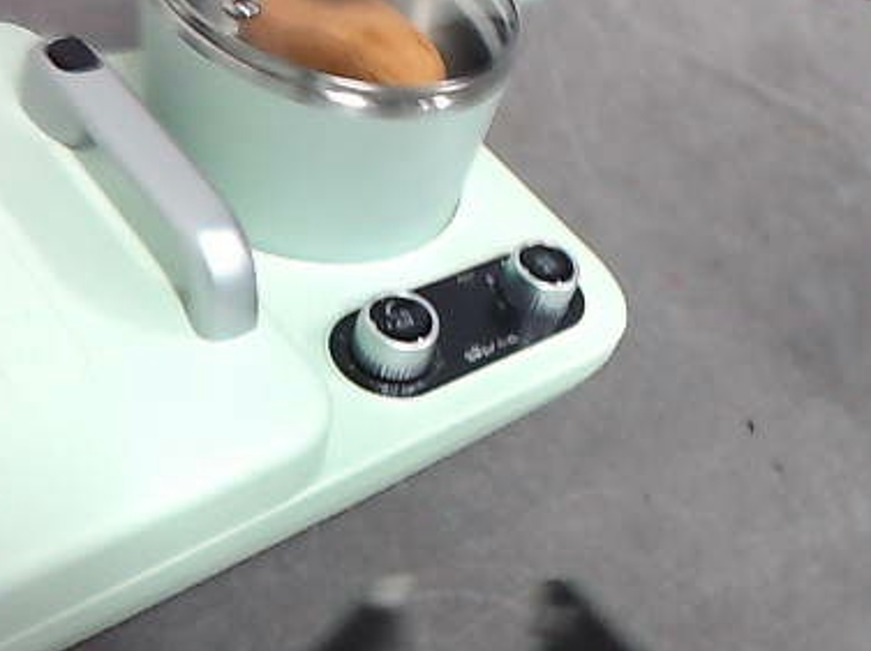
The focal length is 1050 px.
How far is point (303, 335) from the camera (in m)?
0.423
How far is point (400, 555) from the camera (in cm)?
43.7
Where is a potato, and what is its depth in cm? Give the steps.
Location: (345, 35)
Endpoints: (259, 5), (445, 61)
Apparent span = √((445 - 259)² + (61 - 5)²) = 194 px
Physical span ≈ 8.0 cm
Distance from the camera = focal length × physical span / apparent span = 1050 × 8.0 / 194 = 43.3 cm
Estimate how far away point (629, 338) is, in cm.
56.6
